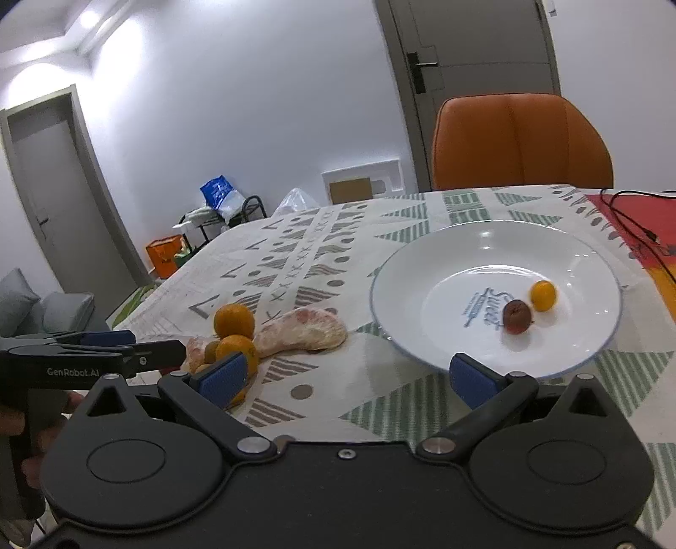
[request] How far is the spot at pixel (x=478, y=299) from the spot at pixel (x=178, y=277) (meters)? Leave out the unit.
[reply] 0.470
[request] From this vantage point, how far off is the spot at pixel (x=504, y=172) (meters)? Leave out the unit.
[reply] 0.656
[request] How far does the white plate at pixel (x=422, y=262) lie from the point of view of this shot (meters)? Leave out the unit.
[reply] 0.296
[request] From this vantage point, how far off is the dark red fruit at pixel (x=516, y=316) (meters)? Leave out the unit.
[reply] 0.205
[request] I want to know how far the white plate at pixel (x=422, y=262) is from the dark red fruit at pixel (x=516, y=316). I need it in meters. Leave out the unit.
[reply] 0.112
[request] Measure the spot at pixel (x=504, y=172) to the spot at pixel (x=355, y=360), straight line. I need it in meters. Leave out the unit.
[reply] 0.640
